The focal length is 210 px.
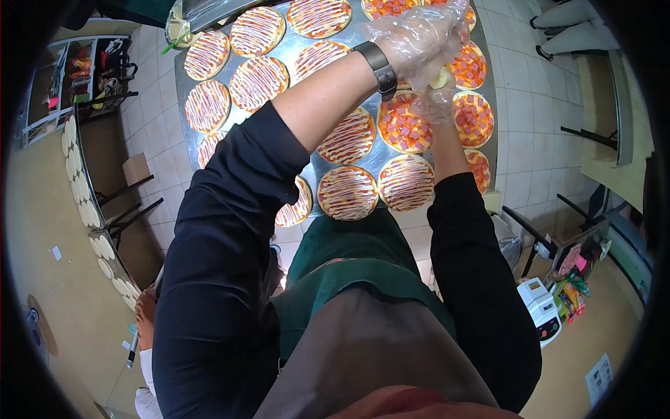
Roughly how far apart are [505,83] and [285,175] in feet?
5.064

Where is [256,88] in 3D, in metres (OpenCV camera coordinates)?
(-0.188, -0.285, 0.434)

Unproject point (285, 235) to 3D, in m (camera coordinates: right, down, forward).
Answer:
(-0.347, 0.201, 1.469)

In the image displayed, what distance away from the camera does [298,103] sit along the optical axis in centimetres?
16.6

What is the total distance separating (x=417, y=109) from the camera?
1.172 feet

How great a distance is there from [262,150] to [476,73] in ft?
1.757

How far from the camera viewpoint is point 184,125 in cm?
48.8

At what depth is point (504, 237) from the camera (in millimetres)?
918

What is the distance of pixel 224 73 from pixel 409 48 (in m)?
0.516

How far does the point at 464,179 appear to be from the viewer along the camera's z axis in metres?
0.307

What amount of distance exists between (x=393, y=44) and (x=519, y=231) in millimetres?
1859

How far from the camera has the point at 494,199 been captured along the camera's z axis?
1.184m

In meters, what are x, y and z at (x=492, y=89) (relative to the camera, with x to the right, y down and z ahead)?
(0.423, -0.313, 0.389)

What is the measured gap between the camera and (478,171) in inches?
18.88

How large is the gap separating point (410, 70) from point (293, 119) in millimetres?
118

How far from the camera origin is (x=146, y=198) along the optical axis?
1467mm

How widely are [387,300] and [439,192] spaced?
0.232m

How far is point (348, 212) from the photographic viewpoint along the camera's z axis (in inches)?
21.79
